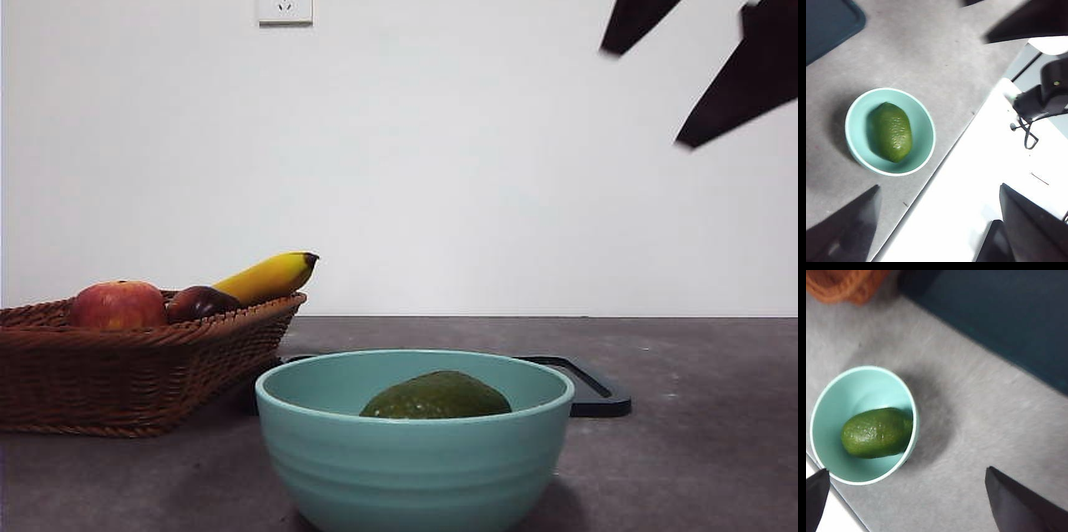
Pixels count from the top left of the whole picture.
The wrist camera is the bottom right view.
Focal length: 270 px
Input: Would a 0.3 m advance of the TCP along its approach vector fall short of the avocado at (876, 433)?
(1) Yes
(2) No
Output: 2
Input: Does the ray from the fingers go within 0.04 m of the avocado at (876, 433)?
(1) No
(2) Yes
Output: 1
